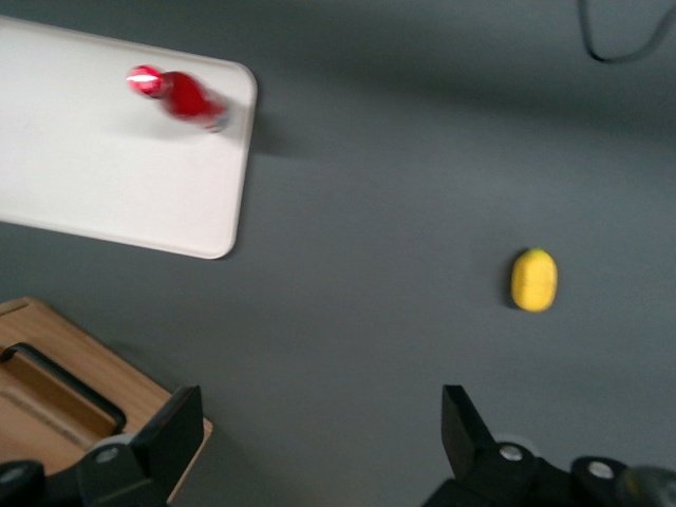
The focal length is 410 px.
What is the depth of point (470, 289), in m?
0.578
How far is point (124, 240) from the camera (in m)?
0.570
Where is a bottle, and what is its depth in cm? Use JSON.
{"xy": [188, 100], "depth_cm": 42.1}
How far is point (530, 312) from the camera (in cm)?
58.3
